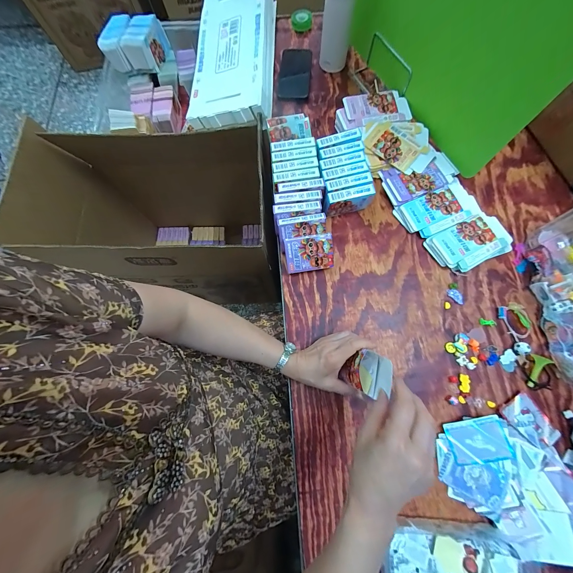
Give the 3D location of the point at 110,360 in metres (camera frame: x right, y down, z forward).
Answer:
(-0.149, 0.062, 0.209)

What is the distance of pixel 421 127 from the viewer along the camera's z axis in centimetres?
56.4

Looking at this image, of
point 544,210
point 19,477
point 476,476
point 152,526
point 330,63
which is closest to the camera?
point 19,477

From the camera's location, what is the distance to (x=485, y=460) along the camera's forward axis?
1.314 feet

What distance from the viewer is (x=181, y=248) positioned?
0.498 m

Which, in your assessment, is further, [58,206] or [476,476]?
[58,206]

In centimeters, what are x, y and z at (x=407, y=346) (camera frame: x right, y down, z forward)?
(22.7, 11.3, 46.5)

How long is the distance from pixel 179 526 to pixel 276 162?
53.8cm

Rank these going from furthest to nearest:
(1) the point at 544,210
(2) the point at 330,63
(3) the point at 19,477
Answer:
(2) the point at 330,63 → (1) the point at 544,210 → (3) the point at 19,477

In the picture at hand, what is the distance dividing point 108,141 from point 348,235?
1.985ft

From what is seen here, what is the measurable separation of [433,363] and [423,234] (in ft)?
0.840

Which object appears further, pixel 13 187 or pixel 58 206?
pixel 58 206

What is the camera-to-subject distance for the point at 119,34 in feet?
2.210

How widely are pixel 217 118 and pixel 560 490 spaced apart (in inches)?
37.24

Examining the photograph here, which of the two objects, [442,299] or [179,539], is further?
[442,299]

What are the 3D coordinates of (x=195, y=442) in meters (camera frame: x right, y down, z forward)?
(-0.087, 0.149, 0.235)

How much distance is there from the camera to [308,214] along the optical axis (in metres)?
0.471

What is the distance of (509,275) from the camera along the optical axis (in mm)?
504

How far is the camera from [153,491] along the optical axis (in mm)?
187

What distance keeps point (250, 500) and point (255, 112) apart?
75.2cm

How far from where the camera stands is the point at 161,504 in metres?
0.192

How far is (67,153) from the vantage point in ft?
2.129

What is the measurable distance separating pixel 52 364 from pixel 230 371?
27.6 cm
